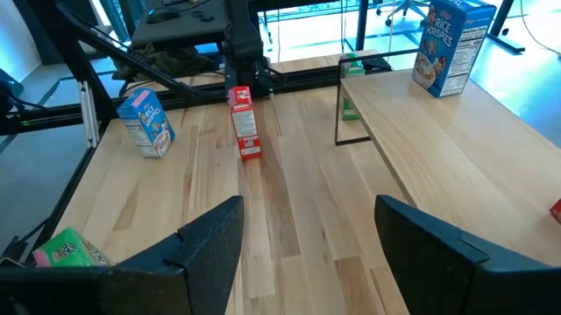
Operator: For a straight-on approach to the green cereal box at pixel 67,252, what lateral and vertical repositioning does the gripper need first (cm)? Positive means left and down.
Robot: [+25.1, +14.9]
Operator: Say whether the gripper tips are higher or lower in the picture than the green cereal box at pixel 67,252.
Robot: higher
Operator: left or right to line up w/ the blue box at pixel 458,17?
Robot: right
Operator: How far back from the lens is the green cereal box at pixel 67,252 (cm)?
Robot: 30.7
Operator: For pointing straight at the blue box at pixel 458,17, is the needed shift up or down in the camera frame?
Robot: up
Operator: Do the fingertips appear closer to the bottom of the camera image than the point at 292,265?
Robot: no
